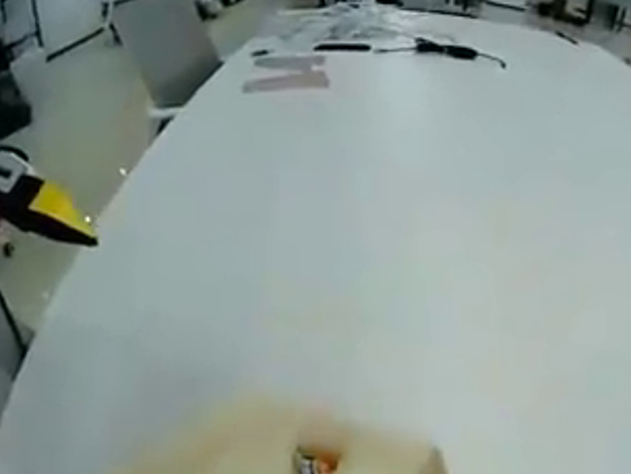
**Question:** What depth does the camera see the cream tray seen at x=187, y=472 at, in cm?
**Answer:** About 22.6 cm.

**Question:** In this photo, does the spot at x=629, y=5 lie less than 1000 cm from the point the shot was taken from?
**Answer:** yep

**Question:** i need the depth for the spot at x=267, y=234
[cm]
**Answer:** The spot at x=267, y=234 sits about 40.5 cm away.

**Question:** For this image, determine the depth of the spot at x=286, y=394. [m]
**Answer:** Around 0.273 m.

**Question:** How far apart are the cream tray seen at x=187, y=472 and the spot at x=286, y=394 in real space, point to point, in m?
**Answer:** It's about 0.084 m.

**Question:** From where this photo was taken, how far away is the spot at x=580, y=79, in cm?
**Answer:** Looks like 86.3 cm.

